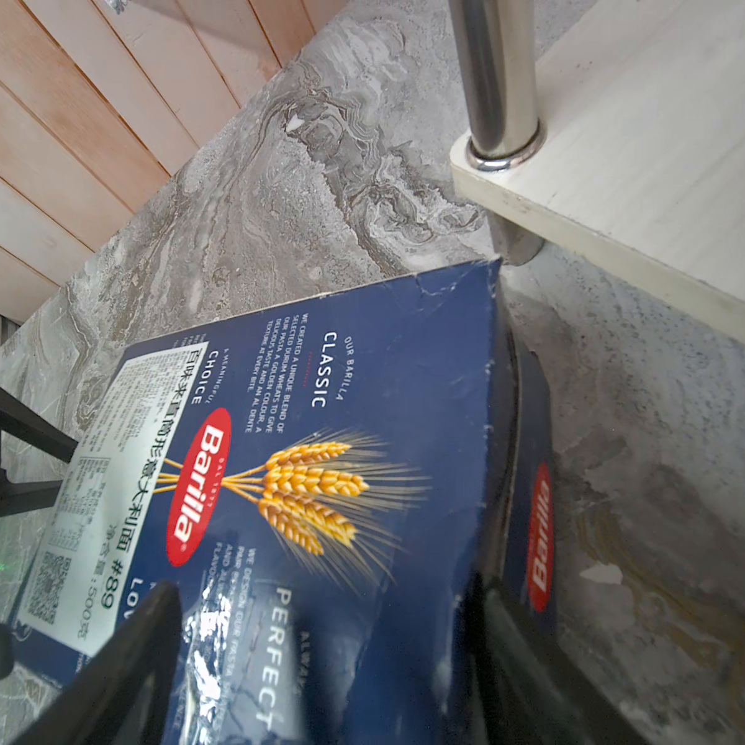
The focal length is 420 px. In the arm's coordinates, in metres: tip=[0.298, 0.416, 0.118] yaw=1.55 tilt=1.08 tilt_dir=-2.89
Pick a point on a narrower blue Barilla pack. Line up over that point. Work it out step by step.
Narrower blue Barilla pack: pixel (314, 456)
Spot straight below the gripper: (340, 607)
Offset right in the picture ≈ -0.009 m
Offset up in the picture ≈ 0.039 m
Picture right, in the arm's axes = (cos(yaw), sin(yaw)) = (cos(1.55), sin(1.55)) = (0.021, 1.000)
Picture up, in the arm's axes = (-sin(yaw), cos(yaw)) = (-1.000, 0.021)
Move = offset right * picture right + offset up * picture up = -0.009 * (0.021, 1.000) + 0.039 * (-1.000, 0.021) = (-0.039, -0.008) m
Target = tip + move = (0.298, 0.416) + (-0.039, -0.008) = (0.259, 0.408) m
Length of the move = sqrt((-0.039)^2 + (-0.008)^2) = 0.040 m
Lined up before the move (within 0.02 m)? 0.040 >= 0.02, so no
